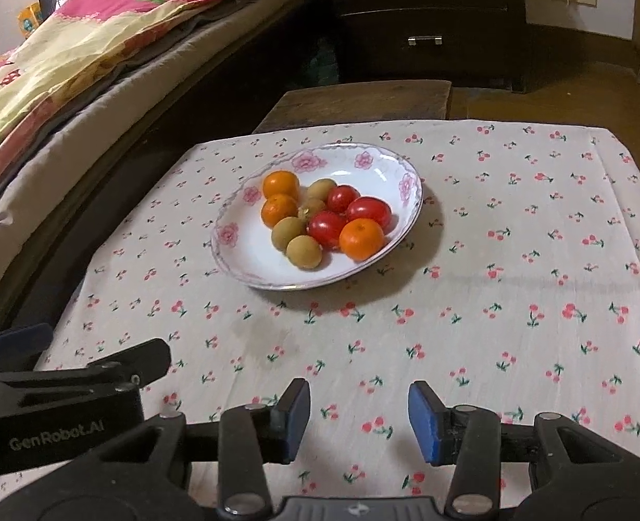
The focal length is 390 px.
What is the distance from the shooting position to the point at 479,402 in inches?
8.33

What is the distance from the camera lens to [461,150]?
0.38 m

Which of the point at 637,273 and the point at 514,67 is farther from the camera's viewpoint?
the point at 514,67

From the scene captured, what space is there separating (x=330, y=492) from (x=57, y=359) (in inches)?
12.54

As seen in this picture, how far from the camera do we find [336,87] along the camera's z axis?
0.59 metres

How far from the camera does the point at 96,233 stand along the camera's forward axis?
42.9cm

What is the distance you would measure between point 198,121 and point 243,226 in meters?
0.33

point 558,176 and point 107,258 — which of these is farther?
point 107,258

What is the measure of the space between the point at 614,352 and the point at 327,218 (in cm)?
23.7

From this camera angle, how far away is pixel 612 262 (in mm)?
238

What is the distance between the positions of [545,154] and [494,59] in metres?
0.75

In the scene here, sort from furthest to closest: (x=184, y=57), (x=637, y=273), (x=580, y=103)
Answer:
1. (x=580, y=103)
2. (x=184, y=57)
3. (x=637, y=273)

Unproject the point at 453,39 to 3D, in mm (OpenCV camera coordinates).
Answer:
(342, -609, 887)

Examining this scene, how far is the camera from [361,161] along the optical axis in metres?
0.37

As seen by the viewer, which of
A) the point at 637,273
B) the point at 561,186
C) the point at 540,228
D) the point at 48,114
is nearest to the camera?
the point at 637,273

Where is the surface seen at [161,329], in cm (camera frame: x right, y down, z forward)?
(-14.2, 5.9, 32.3)

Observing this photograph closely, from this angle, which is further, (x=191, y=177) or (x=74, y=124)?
(x=191, y=177)

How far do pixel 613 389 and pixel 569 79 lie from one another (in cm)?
118.1

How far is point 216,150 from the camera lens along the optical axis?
52.5cm

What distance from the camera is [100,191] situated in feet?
1.42

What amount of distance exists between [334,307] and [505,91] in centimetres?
99.1

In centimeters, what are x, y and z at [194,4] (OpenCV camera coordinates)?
(-23.2, -45.7, 55.6)

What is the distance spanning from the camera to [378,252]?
28.3cm
